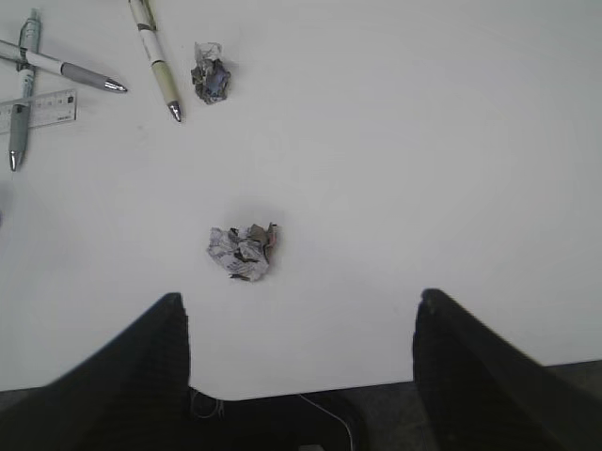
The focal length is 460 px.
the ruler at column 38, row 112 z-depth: 392 mm
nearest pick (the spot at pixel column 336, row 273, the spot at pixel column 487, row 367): the spot at pixel column 487, row 367
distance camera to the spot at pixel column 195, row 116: 378 mm
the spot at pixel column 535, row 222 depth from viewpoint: 326 mm
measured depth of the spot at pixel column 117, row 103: 389 mm
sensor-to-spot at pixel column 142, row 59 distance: 395 mm
